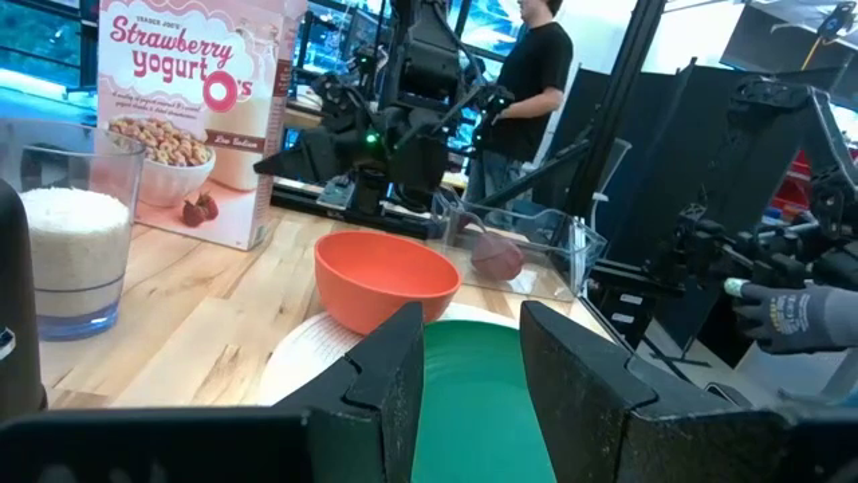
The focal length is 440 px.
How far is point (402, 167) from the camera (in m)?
0.450
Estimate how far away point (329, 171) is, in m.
0.457
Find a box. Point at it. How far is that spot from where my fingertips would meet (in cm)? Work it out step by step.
Where the fingertips would meet: pixel (473, 321), depth ~ 11.0 cm
Box: pixel (192, 75), depth ~ 48.5 cm
Ahead = object depth - fingertip depth = 48.5 - 11.0 = 37.5 cm
Right of the fingertips ~ -28.1 cm
Down from the fingertips ~ -21.1 cm
Distance = sqrt(ahead**2 + right**2 + down**2) = sqrt(37.5**2 + (-28.1)**2 + (-21.1)**2) = 51.4 cm
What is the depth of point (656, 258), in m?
0.904
